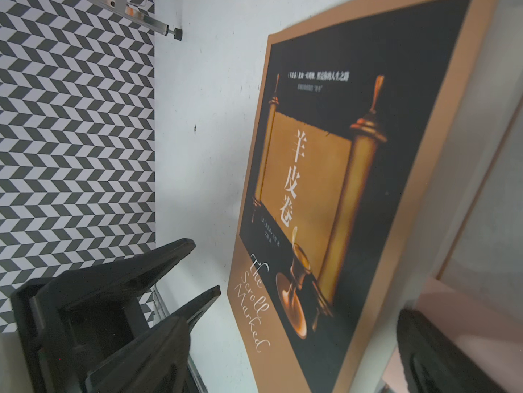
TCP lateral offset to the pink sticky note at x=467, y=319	right: 0.072 m
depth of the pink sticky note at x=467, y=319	0.087 m
